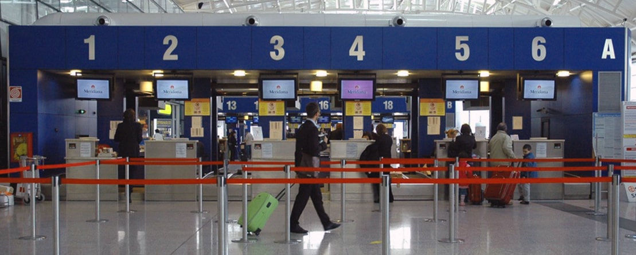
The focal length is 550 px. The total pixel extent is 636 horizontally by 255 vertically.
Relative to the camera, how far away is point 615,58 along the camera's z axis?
11555 millimetres

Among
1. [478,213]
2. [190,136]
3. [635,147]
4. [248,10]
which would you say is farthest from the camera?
[248,10]

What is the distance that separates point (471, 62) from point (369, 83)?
7.07 ft

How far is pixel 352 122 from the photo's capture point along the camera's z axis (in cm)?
1337

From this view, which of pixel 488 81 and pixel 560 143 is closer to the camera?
pixel 560 143

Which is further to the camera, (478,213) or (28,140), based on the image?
(28,140)

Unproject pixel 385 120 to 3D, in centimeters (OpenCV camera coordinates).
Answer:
(308, -30, 2542)

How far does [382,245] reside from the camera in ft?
17.1

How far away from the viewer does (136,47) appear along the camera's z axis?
11.4 meters

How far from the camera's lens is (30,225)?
7.80 metres

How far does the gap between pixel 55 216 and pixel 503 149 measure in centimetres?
816

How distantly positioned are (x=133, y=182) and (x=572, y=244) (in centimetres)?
519

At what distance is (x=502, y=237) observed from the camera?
7039 mm

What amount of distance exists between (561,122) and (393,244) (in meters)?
7.99

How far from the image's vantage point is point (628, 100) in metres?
11.9

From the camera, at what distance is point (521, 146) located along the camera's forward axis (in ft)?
38.8

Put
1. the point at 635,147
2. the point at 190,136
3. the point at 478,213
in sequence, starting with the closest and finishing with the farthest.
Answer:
the point at 478,213 < the point at 635,147 < the point at 190,136

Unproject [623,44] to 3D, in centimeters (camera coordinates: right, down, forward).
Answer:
(638, -173, 1157)

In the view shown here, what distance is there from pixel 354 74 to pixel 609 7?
18.0 metres

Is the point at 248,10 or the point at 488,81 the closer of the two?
the point at 488,81

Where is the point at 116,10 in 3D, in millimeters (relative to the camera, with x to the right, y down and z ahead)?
(-7313, -4249, 20047)

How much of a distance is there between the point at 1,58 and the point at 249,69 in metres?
5.89

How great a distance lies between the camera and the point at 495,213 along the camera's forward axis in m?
9.24
